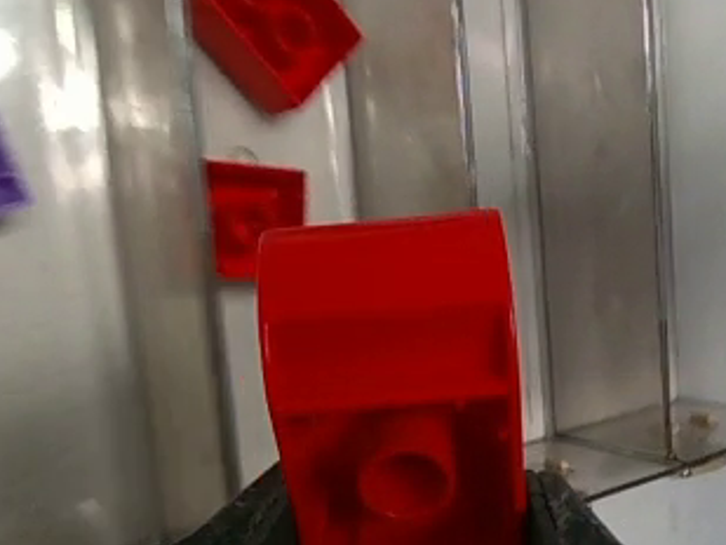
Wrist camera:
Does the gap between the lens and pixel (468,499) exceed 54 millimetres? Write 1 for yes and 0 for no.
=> 1
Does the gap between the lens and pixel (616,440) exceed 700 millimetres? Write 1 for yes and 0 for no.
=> 0
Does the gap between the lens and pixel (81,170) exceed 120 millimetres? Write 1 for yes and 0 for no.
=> 1
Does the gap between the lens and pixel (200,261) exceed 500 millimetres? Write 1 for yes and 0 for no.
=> 0
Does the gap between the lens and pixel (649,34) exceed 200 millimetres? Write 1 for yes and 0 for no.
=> 1
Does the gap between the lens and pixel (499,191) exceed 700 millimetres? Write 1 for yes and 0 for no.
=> 0
